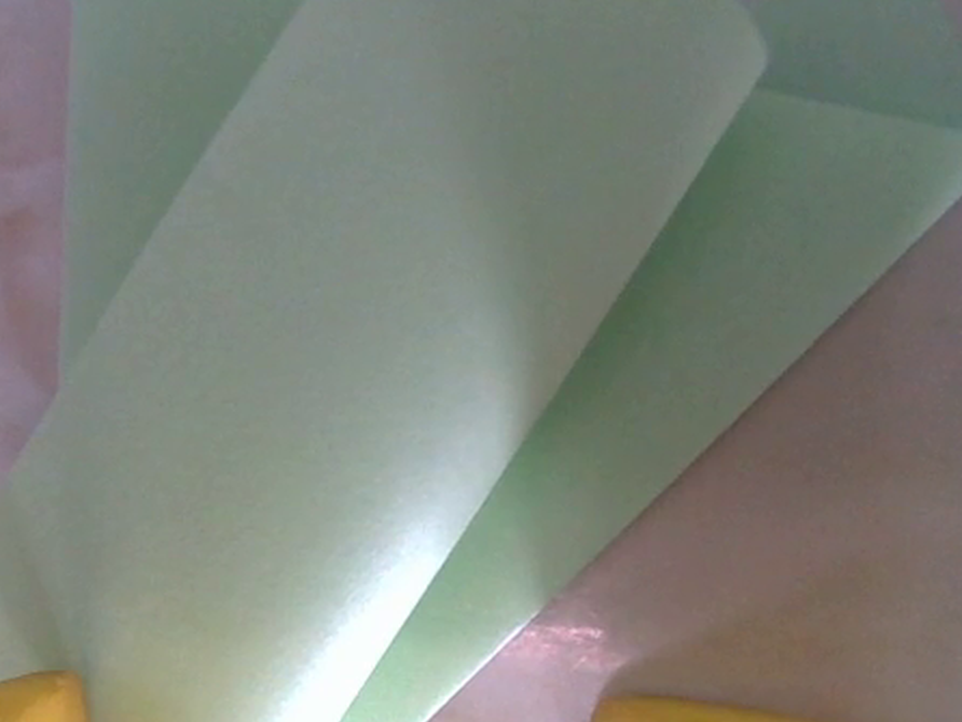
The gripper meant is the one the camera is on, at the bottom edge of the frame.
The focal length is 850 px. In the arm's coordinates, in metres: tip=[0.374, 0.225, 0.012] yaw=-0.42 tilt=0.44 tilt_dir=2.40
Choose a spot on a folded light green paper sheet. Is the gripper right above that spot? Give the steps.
Folded light green paper sheet: pixel (395, 298)
Where the gripper would land: (389, 703)
Gap right in the picture ≈ 0.002 m
Gap up in the picture ≈ 0.047 m
Picture right, in the arm's axes = (cos(yaw), sin(yaw)) = (cos(-0.42), sin(-0.42)) = (0.913, -0.408)
Picture up, in the arm's axes = (-sin(yaw), cos(yaw)) = (0.408, 0.913)
Move = gap right × picture right + gap up × picture up = 0.002 × (0.913, -0.408) + 0.047 × (0.408, 0.913) = (0.021, 0.042) m
Goal = tip + move = (0.374, 0.225) + (0.021, 0.042) = (0.395, 0.267) m
Distance to move = √(0.021² + 0.042²) = 0.047 m
Lined up (within 0.02 m)? 0.047 ≥ 0.02, so no
